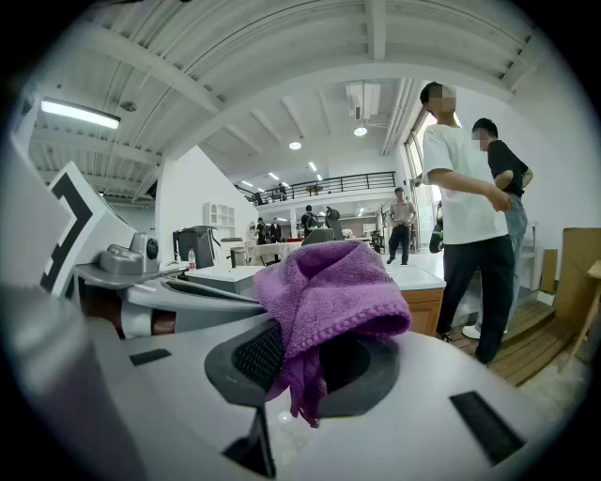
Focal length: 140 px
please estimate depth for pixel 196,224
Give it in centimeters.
293.4
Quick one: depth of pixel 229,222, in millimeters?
4199
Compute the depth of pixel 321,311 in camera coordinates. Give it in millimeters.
74
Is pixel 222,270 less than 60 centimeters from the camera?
Nope
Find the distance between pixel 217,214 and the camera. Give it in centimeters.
367.3
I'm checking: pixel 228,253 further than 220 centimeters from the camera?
Yep
